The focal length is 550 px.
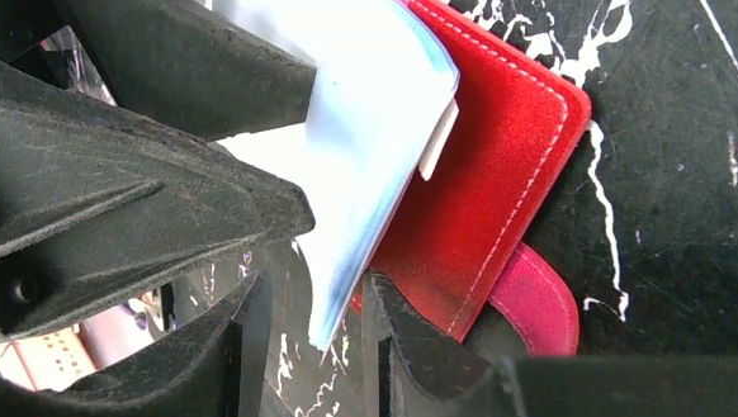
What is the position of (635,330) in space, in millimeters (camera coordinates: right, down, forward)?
(58, 27, 122)

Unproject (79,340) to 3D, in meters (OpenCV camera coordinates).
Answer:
(-0.432, 0.197, 0.792)

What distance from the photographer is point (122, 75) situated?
7.00 inches

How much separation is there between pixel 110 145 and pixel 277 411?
0.733 ft

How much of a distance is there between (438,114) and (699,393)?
0.101 metres

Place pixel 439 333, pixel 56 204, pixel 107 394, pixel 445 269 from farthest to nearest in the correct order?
1. pixel 445 269
2. pixel 56 204
3. pixel 439 333
4. pixel 107 394

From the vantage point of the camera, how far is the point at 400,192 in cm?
13.7

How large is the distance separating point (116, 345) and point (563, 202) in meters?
0.623

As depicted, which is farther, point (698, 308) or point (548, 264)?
point (548, 264)

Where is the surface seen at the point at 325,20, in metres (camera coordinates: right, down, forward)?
(-0.014, -0.058, 0.171)

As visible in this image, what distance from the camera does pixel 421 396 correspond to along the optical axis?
2.38 inches

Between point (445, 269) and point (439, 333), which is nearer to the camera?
point (439, 333)

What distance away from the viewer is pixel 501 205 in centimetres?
13.8

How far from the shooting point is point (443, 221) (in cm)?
15.5

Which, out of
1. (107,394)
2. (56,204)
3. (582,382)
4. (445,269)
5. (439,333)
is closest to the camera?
(582,382)

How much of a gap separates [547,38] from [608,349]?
72 mm

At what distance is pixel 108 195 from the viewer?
0.120m

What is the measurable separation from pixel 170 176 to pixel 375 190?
0.051 m

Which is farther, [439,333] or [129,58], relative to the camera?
[129,58]

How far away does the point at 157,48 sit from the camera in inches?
6.79

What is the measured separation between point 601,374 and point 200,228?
10.8 centimetres

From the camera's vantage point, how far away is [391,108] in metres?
0.142

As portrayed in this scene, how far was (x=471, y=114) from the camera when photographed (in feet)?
0.457
